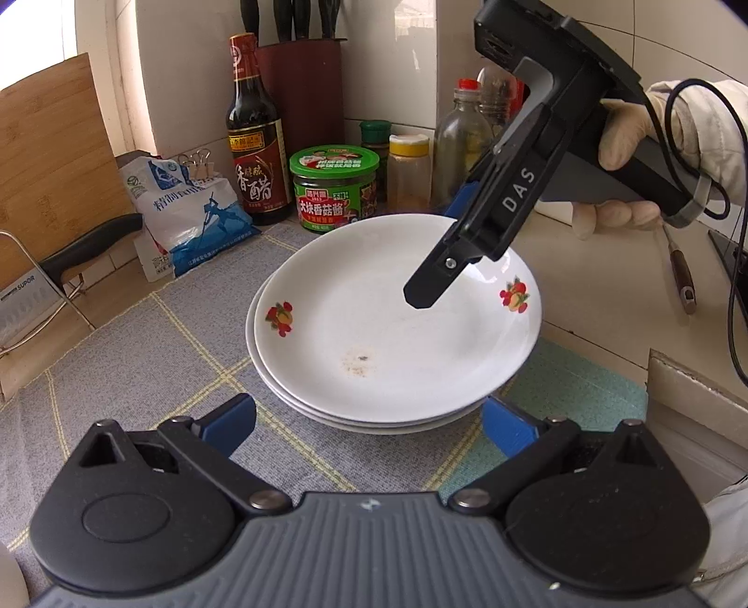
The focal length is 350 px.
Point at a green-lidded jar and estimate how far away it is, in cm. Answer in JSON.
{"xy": [334, 187], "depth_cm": 34.7}
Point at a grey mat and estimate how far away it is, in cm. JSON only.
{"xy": [140, 356], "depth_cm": 24.9}
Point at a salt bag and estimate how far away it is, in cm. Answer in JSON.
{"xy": [187, 210], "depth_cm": 33.0}
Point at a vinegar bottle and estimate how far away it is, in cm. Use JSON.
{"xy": [253, 135], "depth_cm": 34.0}
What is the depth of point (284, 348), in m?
0.207
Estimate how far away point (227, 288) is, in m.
0.314
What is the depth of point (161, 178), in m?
0.327
